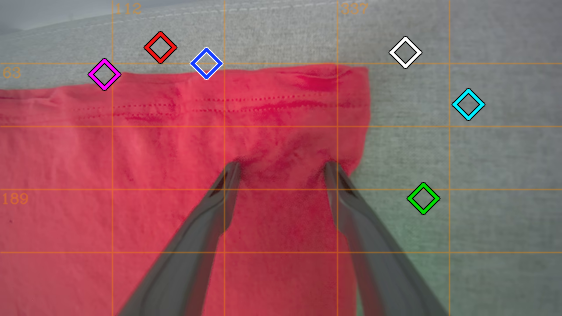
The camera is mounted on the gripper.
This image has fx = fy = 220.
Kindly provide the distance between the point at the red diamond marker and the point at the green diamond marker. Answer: Around 18.5 centimetres.
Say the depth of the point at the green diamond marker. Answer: The camera is 10.3 centimetres from the point at the green diamond marker.
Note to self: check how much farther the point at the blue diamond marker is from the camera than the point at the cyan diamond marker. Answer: About 3.9 centimetres further away.
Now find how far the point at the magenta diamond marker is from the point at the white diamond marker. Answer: They're about 19.7 centimetres apart.
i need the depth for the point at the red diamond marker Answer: Close to 14.5 centimetres.
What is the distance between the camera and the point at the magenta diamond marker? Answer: Its depth is about 15.2 centimetres.
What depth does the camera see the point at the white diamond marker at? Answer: It's roughly 10.9 centimetres from the lens.
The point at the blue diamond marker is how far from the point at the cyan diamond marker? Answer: Roughly 15.1 centimetres in a straight line.
